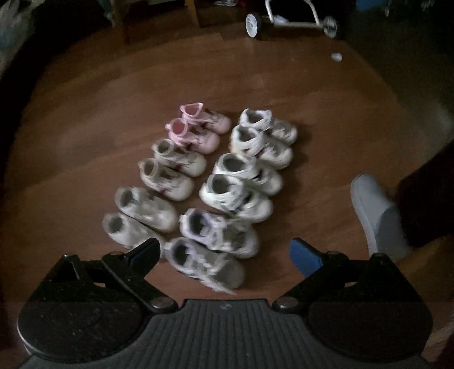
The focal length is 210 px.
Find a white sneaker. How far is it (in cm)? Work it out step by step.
Pixel: (218, 270)
Endpoints: (195, 278), (211, 250)
Apparent span = sqrt((211 - 195)^2 + (278 - 250)^2) = 32 px
Actual span ≈ 6.4 cm
Depth = focal length * actual span / apparent span = 210 * 6.4 / 32 = 42.0 cm
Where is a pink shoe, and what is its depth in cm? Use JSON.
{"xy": [194, 113], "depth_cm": 56.9}
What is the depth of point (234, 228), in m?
0.425
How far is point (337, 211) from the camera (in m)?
0.505
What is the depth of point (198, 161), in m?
0.525
